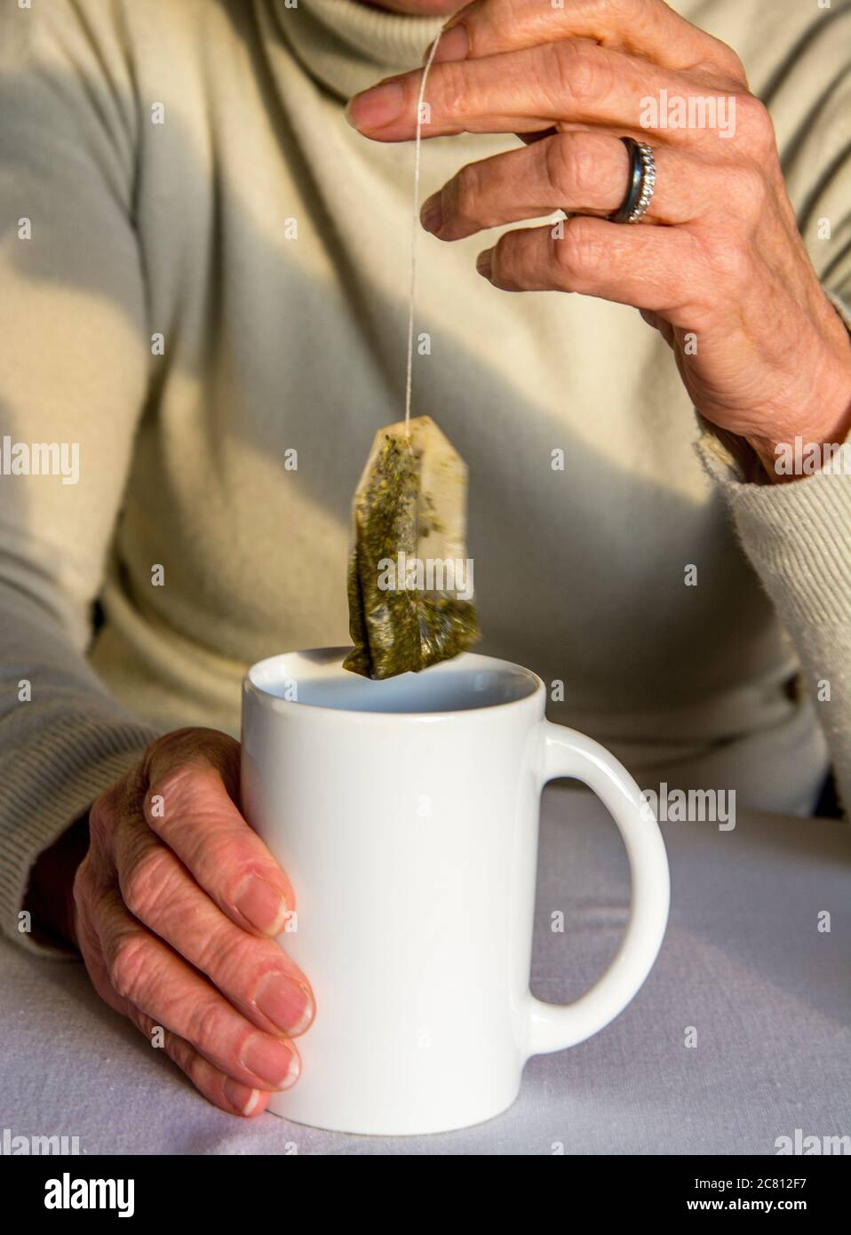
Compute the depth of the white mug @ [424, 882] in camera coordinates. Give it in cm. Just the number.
47.1
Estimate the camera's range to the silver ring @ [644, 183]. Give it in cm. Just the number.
53.3
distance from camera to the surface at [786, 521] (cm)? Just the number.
63.0
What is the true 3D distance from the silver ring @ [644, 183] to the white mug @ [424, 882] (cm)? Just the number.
19.5
